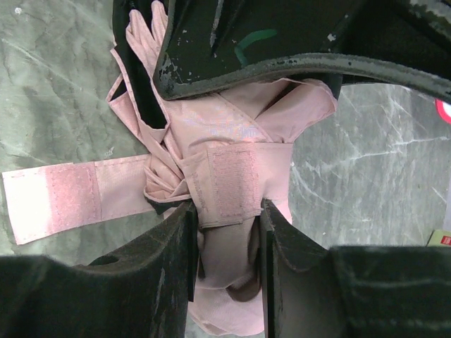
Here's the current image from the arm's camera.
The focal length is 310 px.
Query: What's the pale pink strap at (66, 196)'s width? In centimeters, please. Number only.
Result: 2.8
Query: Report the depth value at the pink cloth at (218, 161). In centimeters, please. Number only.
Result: 11.8
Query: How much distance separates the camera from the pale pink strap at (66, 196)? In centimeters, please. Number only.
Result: 13.4
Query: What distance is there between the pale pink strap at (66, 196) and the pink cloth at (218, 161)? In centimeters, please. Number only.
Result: 7.2
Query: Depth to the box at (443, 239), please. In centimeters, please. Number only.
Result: 39.8
